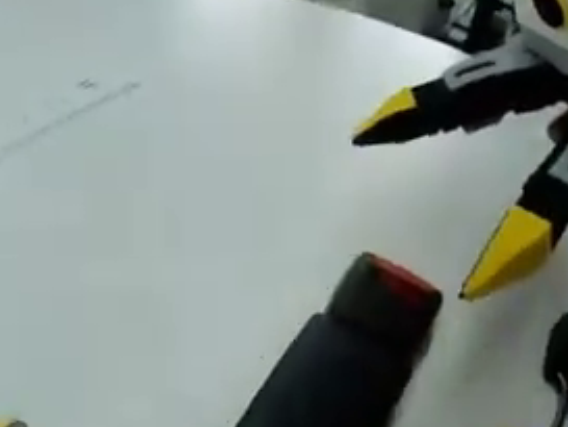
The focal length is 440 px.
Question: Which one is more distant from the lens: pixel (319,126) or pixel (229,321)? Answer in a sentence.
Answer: It would be pixel (319,126).

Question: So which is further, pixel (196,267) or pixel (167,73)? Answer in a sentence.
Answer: Pixel (167,73) sits farther back.

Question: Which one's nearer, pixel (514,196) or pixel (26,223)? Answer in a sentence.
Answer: Pretty sure it's pixel (26,223).

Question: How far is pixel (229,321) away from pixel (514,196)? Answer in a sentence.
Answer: I get 27.4 cm.

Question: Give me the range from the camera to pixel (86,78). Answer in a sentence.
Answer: It's about 40.4 cm away.

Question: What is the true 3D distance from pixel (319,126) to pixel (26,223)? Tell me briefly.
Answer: Looks like 25.2 cm.

